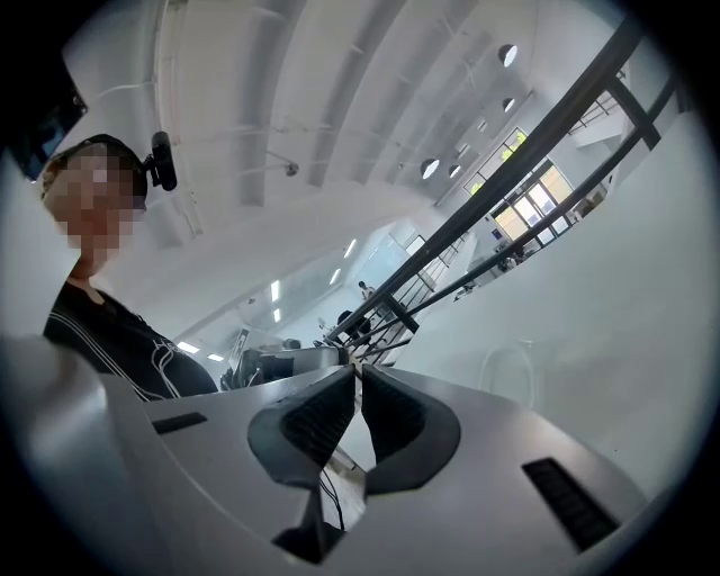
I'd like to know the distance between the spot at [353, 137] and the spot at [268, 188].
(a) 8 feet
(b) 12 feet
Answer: a
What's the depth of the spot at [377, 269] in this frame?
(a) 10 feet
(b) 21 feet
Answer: b
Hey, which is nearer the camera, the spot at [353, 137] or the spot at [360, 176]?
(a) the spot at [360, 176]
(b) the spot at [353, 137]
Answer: b
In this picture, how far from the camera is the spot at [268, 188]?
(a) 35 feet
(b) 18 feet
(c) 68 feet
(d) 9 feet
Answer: d
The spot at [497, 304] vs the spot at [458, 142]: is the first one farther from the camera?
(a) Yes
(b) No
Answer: b
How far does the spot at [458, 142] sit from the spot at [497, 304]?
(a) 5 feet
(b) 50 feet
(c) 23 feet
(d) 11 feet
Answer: c
